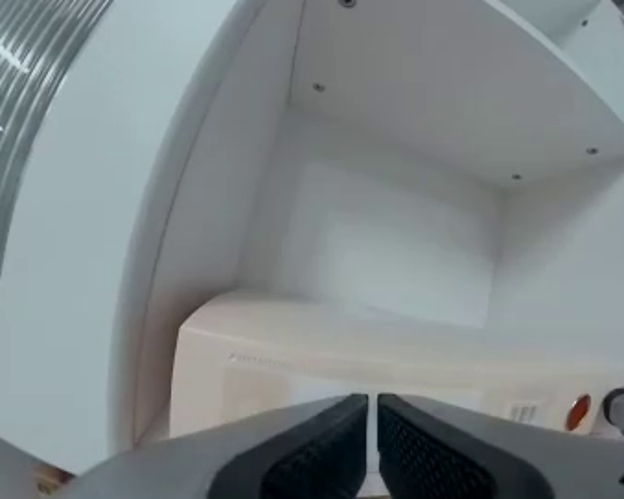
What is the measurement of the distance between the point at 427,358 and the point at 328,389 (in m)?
0.048

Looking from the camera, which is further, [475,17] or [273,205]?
[273,205]

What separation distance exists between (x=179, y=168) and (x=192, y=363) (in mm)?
72

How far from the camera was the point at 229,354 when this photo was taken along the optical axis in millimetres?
96

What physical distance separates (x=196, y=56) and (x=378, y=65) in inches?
8.54

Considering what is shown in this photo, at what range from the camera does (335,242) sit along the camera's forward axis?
0.357 metres

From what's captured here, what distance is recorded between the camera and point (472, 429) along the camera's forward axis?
6.2 centimetres

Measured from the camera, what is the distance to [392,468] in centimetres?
8.8

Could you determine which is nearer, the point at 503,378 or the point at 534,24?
the point at 503,378

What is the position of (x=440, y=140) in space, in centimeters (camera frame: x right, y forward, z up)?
(16.7, 33.1, 14.8)

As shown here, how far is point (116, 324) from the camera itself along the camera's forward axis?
0.279ft

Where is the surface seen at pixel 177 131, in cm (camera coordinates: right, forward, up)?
(-4.9, 9.4, 4.1)

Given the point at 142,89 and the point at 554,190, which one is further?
the point at 554,190

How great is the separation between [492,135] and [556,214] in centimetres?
15.0

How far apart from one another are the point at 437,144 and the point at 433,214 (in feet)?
0.332

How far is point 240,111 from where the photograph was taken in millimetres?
159

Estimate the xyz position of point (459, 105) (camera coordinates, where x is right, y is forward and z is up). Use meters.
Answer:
(0.154, 0.256, 0.160)

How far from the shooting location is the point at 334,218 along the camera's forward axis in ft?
1.175

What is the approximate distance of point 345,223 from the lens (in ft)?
1.181

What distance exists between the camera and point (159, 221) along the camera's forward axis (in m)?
0.099

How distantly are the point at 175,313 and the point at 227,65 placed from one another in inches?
4.64

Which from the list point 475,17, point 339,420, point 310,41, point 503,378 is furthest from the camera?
point 310,41

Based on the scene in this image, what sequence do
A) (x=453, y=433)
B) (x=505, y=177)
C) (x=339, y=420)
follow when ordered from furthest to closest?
(x=505, y=177)
(x=339, y=420)
(x=453, y=433)
